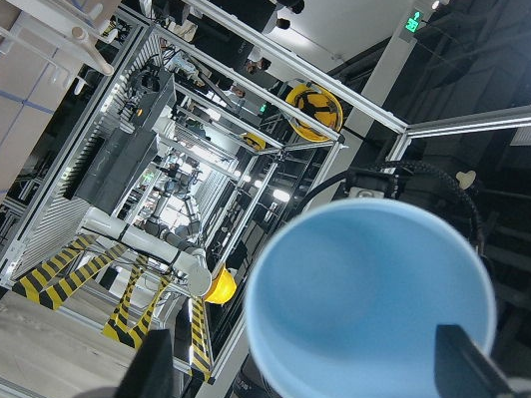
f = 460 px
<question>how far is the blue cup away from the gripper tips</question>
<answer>Approx. 108 mm</answer>
